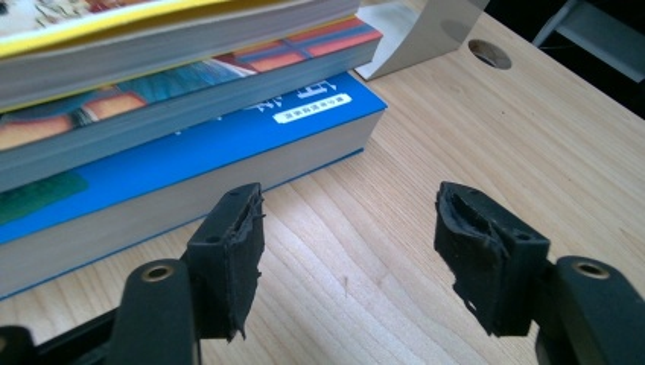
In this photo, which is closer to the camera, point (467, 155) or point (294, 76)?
point (294, 76)

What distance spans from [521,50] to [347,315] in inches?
14.16

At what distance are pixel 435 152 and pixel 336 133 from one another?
0.299ft

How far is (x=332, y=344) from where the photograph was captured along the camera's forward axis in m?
0.141

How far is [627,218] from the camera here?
0.240 m

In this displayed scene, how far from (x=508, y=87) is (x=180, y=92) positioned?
29.5 cm

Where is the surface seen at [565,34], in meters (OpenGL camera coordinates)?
(1.147, 0.701, -1.548)

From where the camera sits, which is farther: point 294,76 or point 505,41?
point 505,41

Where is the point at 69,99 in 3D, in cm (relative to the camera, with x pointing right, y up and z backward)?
(-8.9, 2.9, -11.6)

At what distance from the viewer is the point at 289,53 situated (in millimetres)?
161

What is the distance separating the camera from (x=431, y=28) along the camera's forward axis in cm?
25.2

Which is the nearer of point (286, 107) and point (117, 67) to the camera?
point (117, 67)

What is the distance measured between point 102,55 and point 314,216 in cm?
11.3

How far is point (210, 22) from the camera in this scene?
0.134 meters

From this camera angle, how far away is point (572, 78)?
1.160ft

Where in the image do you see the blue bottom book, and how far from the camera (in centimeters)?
(190,160), 13.4 centimeters

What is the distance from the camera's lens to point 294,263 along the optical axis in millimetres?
157

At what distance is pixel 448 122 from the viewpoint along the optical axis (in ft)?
0.826
